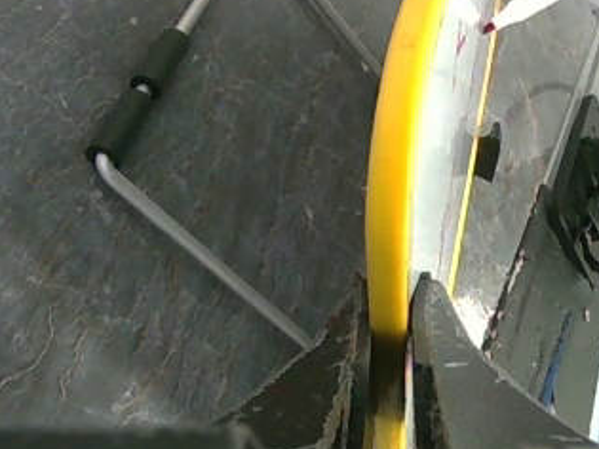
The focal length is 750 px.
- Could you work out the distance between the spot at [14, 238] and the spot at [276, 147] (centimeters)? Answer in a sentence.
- A straight line from the spot at [14, 238] to the spot at [276, 147] would be 11.5 centimeters long.
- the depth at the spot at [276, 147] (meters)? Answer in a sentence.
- In this image, the depth of the spot at [276, 147] is roughly 0.293 meters.
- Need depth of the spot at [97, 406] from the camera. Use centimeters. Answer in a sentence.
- The camera is separated from the spot at [97, 406] by 20.9 centimeters.
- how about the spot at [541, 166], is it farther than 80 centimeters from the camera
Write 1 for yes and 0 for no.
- 0
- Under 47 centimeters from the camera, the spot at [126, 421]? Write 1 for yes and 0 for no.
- 1
